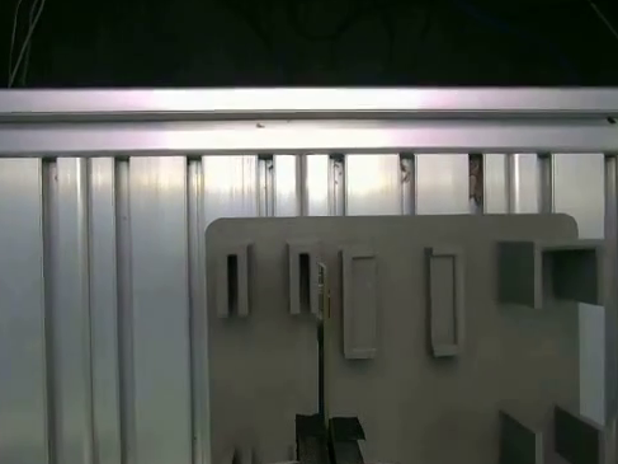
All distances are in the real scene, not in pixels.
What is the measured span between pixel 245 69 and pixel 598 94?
906 mm

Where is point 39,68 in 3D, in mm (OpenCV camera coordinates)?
(-586, -357, 1078)

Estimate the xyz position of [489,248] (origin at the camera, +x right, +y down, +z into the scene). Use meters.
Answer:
(0.100, 0.009, 0.282)

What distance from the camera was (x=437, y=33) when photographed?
1134 millimetres

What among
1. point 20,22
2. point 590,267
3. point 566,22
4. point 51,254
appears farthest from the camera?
point 566,22

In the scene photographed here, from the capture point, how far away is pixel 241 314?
249 millimetres

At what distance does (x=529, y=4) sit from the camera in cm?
115.4

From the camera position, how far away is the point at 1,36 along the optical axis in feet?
3.532

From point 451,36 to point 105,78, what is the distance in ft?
2.516

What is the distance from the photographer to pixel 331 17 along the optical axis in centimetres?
111.7

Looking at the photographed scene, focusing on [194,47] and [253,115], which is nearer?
[253,115]

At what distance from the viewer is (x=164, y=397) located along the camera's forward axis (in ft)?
0.904

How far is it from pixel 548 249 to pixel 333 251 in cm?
10.7

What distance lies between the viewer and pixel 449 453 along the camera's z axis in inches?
10.95

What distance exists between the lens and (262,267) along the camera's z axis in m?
0.273

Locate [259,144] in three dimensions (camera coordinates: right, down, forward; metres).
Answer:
(-0.028, -0.049, 0.282)

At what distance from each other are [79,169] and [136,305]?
0.082 meters

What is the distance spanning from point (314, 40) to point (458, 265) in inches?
37.52

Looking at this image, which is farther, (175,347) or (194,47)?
(194,47)

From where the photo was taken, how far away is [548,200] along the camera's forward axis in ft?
0.965

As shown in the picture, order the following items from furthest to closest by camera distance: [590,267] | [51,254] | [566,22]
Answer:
[566,22] → [51,254] → [590,267]

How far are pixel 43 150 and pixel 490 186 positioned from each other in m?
0.251

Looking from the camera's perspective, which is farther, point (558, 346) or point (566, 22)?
point (566, 22)
